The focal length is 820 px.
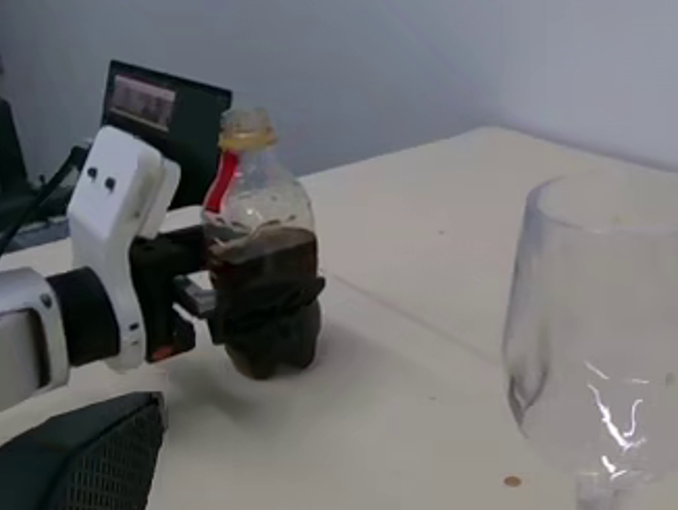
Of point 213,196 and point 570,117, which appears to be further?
point 570,117

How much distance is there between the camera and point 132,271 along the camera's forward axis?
40.2 cm

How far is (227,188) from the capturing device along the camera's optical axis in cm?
44.0

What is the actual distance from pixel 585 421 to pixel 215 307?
0.25 metres

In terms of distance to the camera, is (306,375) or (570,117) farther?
(570,117)

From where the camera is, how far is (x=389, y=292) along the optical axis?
569 mm

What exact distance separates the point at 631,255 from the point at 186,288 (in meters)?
0.27

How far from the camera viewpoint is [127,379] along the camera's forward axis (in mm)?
497

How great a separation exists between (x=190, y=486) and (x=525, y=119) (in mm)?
615

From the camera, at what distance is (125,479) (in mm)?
86

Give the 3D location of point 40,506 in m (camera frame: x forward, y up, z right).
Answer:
(0.067, -0.021, -0.025)

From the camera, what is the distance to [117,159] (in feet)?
1.26

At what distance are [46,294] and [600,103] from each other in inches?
23.95

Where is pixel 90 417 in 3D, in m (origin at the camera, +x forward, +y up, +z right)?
(0.088, -0.018, -0.027)

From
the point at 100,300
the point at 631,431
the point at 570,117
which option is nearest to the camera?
the point at 631,431

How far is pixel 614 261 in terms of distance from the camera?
0.20 m

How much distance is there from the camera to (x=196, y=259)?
1.413ft

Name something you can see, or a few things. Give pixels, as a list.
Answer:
- wine glass (616, 444)
